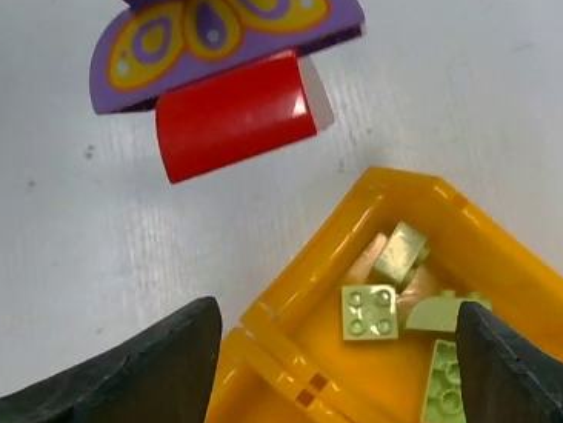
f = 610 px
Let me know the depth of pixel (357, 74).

40.5 centimetres

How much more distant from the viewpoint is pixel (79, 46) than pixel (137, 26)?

28.6 centimetres

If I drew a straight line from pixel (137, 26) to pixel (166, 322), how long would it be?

6.5 centimetres

